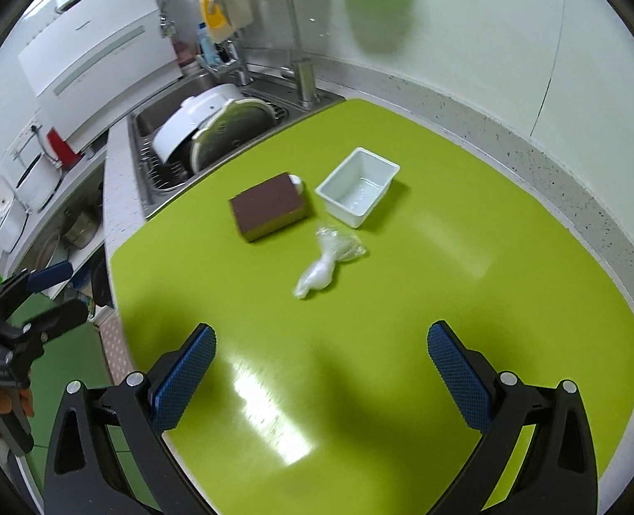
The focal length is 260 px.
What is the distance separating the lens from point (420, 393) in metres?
0.17

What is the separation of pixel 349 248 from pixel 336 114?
0.27 metres

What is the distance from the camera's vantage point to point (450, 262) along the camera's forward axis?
225 millimetres

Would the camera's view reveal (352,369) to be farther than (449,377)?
Yes

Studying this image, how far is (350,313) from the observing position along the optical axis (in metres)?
0.22

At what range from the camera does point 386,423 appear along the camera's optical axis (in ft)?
0.54

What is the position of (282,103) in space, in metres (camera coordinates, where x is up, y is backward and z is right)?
(0.309, -0.444, -0.070)

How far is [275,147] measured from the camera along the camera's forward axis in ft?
1.14

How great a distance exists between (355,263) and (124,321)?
27.9 centimetres

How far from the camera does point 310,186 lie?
29.6 centimetres

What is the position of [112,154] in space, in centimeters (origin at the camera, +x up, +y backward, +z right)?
(28.2, -49.3, -57.1)

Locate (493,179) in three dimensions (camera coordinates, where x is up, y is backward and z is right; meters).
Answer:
(0.103, -0.270, 0.236)

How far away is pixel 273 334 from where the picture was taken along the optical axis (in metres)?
0.21

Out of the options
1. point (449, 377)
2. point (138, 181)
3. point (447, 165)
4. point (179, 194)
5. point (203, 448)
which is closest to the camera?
point (449, 377)

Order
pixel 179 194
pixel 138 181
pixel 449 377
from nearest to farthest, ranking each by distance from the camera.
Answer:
pixel 449 377 → pixel 179 194 → pixel 138 181

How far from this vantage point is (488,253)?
0.22m

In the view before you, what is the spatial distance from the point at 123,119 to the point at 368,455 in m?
1.15

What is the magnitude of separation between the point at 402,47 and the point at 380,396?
0.47 meters

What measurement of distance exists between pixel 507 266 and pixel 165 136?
568mm

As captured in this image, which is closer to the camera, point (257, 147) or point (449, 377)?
point (449, 377)

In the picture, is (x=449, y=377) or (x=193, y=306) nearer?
(x=449, y=377)

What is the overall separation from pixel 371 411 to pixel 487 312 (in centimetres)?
13.7

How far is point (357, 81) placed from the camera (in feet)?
1.32
